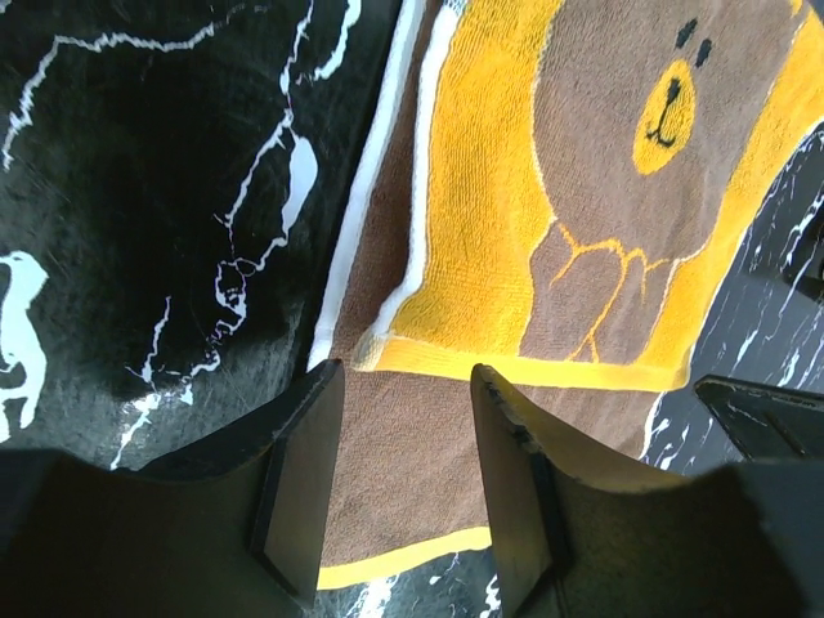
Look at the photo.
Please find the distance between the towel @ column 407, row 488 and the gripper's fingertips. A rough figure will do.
79 millimeters
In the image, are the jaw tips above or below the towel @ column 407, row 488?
above
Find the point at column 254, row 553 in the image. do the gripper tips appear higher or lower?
higher
